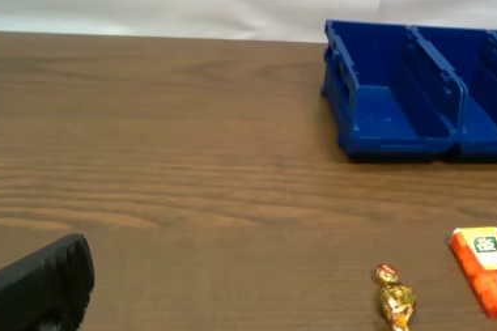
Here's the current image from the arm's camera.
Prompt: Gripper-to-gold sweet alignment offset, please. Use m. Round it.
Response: Correction is 0.06 m to the right and 0.15 m down.

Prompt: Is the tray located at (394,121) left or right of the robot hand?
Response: Pretty sure it's right.

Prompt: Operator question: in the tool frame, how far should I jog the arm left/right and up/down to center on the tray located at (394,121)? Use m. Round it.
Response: In gripper coordinates, pointing the fingers straight at the tray located at (394,121) calls for a shift of 0.09 m to the right and 0.14 m down.

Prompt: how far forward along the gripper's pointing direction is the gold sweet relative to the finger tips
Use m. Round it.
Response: The gold sweet: 0.11 m.

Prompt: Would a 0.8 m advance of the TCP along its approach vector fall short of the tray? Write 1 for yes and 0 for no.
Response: 0

